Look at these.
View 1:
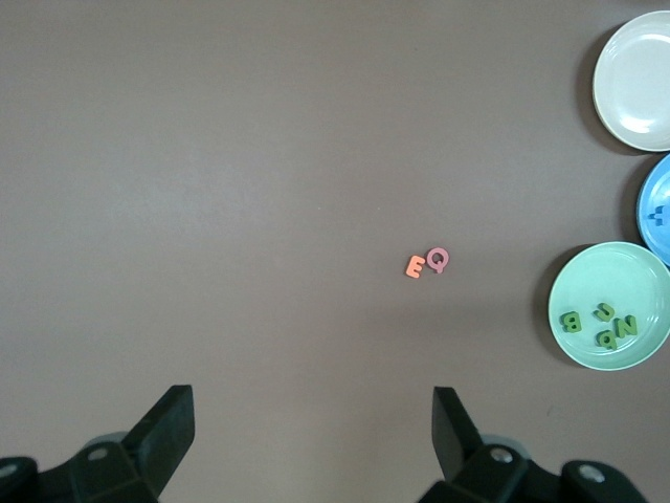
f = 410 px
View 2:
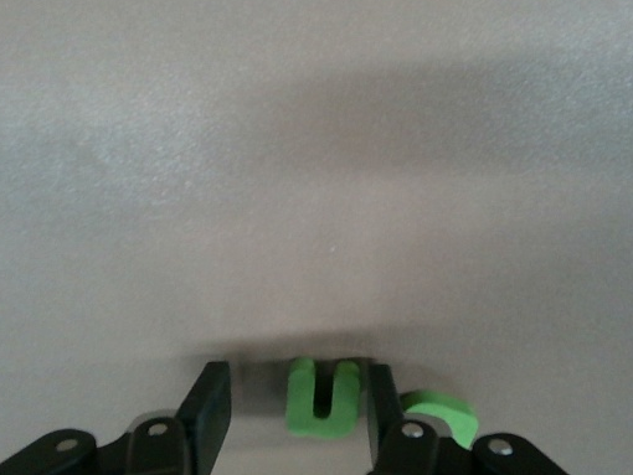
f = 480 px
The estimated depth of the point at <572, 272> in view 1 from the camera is 62.7 centimetres.
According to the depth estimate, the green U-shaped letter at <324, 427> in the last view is 15.7 centimetres from the camera.
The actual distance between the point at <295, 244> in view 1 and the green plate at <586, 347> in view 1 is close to 48.5 centimetres.
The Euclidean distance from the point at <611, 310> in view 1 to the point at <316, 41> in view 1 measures 61.1 centimetres.
